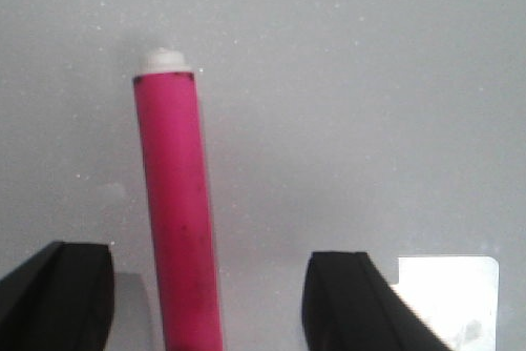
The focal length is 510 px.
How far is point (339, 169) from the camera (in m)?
0.140
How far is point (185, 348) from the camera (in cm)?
12.9
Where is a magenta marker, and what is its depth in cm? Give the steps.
Position in the image: (166, 99)
Edge pixels: (154, 249), (212, 242)
Apparent size = sqrt((212 - 154)^2 + (249 - 242)^2) = 58 px
Actual size ≈ 1.5 cm
Distance from the camera = focal length * actual size / apparent size = 510 * 1.5 / 58 = 13.2 cm
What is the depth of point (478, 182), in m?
0.140
